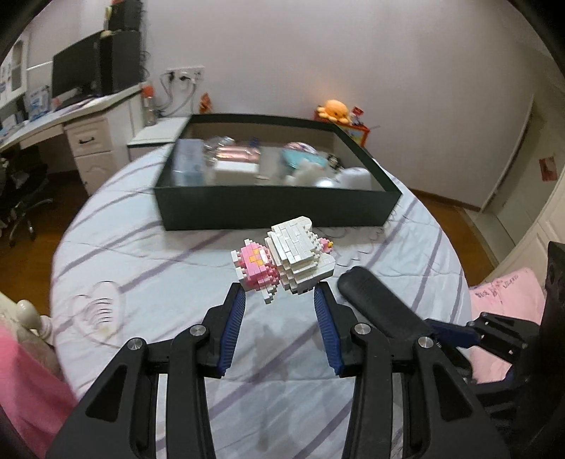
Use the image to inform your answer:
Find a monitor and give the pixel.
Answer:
(76,73)

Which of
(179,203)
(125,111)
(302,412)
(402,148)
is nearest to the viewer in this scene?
(302,412)

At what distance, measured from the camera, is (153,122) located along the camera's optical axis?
107.5cm

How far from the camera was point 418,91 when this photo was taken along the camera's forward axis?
1113 millimetres

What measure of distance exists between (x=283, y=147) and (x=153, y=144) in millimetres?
925

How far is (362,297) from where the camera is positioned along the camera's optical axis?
0.136 metres

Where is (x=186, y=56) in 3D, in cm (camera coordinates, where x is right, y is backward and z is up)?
(-55.1, -90.2, 106.9)

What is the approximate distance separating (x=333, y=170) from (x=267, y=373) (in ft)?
1.052

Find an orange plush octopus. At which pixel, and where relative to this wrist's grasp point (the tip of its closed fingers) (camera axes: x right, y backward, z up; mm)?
(334, 109), offset (330, -958, 752)

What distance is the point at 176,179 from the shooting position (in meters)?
0.191

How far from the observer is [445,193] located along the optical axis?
186.3 cm

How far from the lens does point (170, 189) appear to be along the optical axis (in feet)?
0.576

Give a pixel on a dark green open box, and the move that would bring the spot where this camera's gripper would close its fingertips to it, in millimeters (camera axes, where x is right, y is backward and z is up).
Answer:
[275, 204], offset (-1, -77, 62)

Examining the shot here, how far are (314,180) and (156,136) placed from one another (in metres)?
1.128

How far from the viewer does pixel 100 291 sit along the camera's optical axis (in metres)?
0.148

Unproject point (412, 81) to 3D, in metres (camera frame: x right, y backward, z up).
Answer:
(0.989, -1.060, 1.109)

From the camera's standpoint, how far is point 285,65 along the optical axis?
40.80 inches

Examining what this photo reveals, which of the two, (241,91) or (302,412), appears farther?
(241,91)

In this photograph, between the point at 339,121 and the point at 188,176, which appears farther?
the point at 339,121

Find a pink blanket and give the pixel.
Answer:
(505, 300)

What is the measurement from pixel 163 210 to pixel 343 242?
0.644 ft
